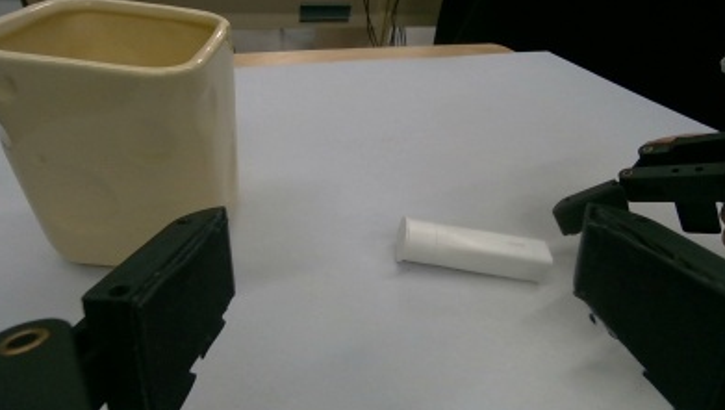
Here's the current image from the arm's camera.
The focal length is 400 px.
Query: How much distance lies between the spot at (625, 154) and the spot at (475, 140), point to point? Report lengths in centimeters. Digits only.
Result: 15.8
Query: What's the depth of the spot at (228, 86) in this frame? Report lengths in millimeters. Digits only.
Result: 197
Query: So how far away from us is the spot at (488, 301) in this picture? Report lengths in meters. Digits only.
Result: 0.227
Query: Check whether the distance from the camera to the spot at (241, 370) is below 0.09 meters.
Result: no
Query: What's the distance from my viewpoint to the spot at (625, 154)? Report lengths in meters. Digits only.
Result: 0.398
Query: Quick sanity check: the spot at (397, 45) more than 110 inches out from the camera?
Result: no
